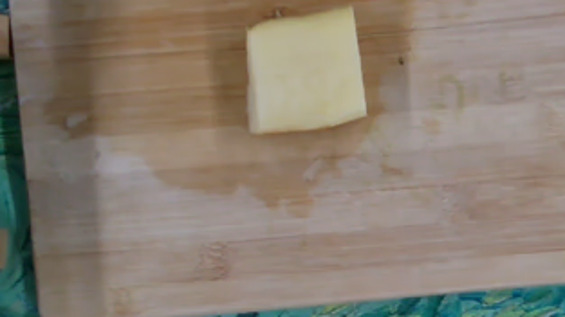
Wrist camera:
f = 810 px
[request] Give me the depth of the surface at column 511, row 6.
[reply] roughly 42.9 cm
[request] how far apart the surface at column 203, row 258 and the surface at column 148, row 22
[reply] roughly 12.8 cm
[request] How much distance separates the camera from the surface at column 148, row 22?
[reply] roughly 44.4 cm
